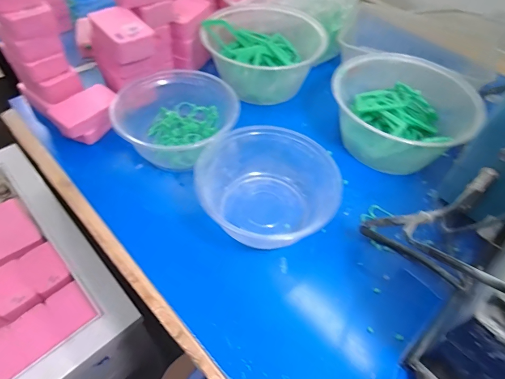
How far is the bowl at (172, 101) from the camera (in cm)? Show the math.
Endpoints: (109, 116), (239, 116)
True size ≈ 15.1 cm
Size in the image = 239 - 109 = 130 px
Focal length ≈ 350 px
Distance = focal length · true size / size in the image = 350 · 15.1 / 130 = 40.7 cm
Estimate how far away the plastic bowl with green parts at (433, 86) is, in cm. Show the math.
Endpoints: (338, 111), (486, 111)
True size ≈ 18.1 cm
Size in the image = 486 - 338 = 148 px
Distance = focal length · true size / size in the image = 350 · 18.1 / 148 = 42.8 cm
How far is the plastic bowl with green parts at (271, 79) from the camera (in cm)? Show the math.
Endpoints: (200, 37), (327, 37)
True size ≈ 18.3 cm
Size in the image = 327 - 200 = 127 px
Distance = focal length · true size / size in the image = 350 · 18.3 / 127 = 50.4 cm
